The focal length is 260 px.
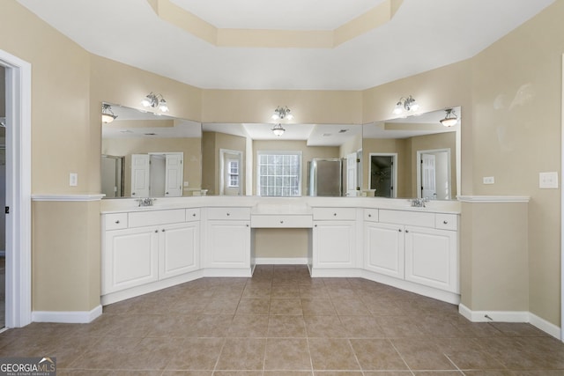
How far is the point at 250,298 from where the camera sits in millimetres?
2545

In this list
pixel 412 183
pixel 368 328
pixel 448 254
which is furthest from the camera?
pixel 412 183

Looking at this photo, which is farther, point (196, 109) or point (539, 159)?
point (196, 109)

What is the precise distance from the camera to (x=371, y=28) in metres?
2.26

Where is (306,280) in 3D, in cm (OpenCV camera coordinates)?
(28, 107, 305)

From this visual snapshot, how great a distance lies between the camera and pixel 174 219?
285 centimetres

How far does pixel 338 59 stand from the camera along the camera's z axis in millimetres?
2750

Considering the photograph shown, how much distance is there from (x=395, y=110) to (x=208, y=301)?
2951 mm

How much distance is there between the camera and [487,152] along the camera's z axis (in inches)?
95.4

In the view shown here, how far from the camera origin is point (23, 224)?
204 cm

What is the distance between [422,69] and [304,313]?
2772 millimetres

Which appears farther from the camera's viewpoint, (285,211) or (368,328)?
(285,211)

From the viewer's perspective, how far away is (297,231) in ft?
12.0

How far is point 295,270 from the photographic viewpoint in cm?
340

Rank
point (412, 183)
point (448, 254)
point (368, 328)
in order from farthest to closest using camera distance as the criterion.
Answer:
1. point (412, 183)
2. point (448, 254)
3. point (368, 328)

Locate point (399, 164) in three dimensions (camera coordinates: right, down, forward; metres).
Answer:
(1.42, -0.29, 3.17)

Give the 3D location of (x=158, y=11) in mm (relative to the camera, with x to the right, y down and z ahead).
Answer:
(-999, -1428, 2123)

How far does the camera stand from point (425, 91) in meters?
2.91

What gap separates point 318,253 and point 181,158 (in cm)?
205

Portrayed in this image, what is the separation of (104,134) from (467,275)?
3.67 meters

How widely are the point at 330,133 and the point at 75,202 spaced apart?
284 centimetres

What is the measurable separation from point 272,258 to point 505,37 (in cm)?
335
